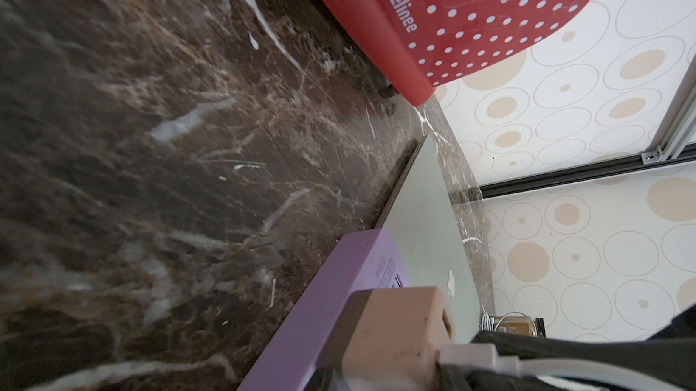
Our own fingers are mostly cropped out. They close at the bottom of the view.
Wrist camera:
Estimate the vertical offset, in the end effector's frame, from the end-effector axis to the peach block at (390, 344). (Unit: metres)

0.004 meters up

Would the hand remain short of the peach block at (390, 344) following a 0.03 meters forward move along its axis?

no

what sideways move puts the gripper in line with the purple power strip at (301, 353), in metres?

0.034 meters left

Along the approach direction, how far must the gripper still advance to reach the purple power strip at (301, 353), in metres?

about 0.019 meters

